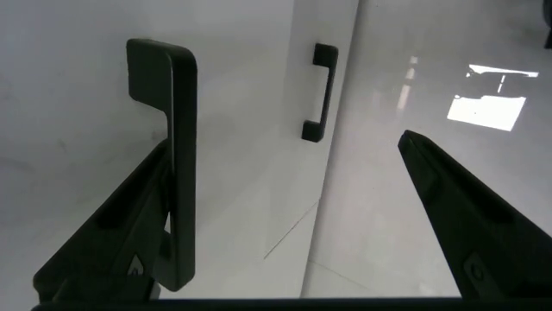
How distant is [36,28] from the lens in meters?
0.092

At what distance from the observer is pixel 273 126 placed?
10.05 inches

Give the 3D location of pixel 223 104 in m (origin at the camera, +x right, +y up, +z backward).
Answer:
(-0.034, 0.037, -0.186)

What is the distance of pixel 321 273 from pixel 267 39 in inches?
20.86

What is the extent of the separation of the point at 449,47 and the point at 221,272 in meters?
0.413

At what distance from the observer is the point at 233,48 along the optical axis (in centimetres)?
17.8

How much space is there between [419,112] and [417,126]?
22 mm

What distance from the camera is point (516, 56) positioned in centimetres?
36.3

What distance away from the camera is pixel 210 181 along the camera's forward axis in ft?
0.648

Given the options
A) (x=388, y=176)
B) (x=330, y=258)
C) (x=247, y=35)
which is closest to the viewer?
(x=247, y=35)

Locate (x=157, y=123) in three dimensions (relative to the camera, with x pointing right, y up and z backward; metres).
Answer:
(-0.060, 0.019, -0.144)

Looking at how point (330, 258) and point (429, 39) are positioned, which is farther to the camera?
point (330, 258)

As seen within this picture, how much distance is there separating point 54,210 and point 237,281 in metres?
0.207

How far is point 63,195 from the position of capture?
4.44 inches

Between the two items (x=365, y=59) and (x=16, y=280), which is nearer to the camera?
(x=16, y=280)

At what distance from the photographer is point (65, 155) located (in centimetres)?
10.9

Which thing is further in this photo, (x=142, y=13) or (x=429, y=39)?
(x=429, y=39)

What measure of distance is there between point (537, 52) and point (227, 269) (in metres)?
0.451

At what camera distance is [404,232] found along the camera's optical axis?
502mm

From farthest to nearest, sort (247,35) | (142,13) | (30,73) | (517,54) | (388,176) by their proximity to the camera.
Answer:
(388,176)
(517,54)
(247,35)
(142,13)
(30,73)

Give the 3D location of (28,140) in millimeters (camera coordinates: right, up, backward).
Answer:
(-87, 7, -98)

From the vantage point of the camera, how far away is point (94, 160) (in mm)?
120

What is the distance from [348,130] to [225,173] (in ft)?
1.092
